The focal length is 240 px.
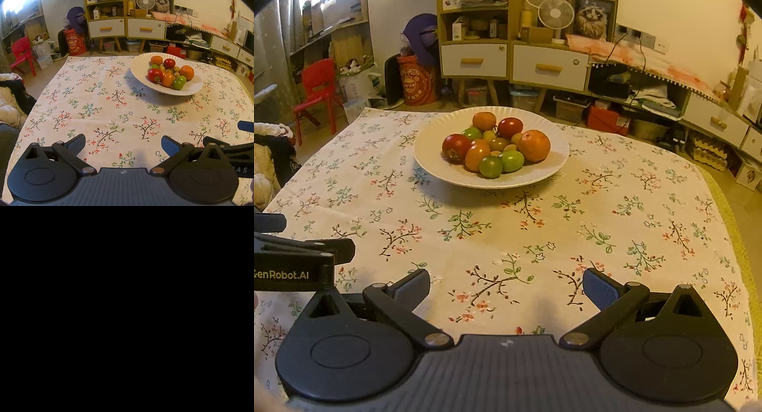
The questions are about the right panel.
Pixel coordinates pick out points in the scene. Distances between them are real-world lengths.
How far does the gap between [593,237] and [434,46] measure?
136.8cm

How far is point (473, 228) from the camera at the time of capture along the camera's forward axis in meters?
0.253

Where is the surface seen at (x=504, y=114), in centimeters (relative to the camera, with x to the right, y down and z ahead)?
(-0.3, -16.9, 37.2)

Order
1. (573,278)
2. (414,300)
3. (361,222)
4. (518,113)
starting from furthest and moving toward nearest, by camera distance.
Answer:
1. (518,113)
2. (361,222)
3. (573,278)
4. (414,300)

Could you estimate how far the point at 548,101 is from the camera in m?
1.164

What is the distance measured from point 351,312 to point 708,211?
0.430 m

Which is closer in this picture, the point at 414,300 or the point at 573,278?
the point at 414,300

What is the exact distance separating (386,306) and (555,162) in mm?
259

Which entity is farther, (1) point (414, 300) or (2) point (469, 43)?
(2) point (469, 43)

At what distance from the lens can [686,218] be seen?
262 mm

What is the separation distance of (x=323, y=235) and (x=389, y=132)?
250mm

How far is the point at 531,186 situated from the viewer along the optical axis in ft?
0.984

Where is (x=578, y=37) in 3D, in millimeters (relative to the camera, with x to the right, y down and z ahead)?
(361, -899, 900)

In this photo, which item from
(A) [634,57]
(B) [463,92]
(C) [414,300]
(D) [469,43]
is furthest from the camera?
(B) [463,92]

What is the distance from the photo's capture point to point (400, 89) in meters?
1.280

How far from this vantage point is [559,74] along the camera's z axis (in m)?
0.976

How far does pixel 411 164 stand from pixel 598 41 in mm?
1129

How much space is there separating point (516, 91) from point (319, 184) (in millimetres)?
1092

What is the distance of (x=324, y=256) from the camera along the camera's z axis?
106 mm

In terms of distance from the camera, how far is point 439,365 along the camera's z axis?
4.6cm

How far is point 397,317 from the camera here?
64 mm

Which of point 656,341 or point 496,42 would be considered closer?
point 656,341

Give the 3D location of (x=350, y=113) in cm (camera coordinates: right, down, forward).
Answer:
(-99.4, -65.8, 116.5)
